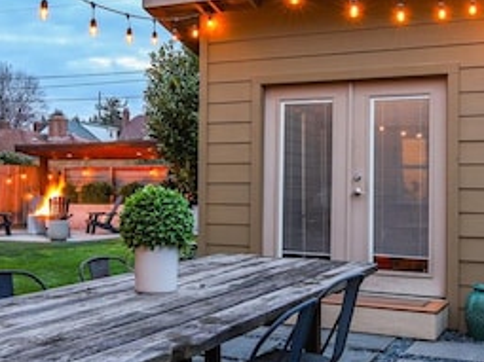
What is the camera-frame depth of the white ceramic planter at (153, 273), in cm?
246.5
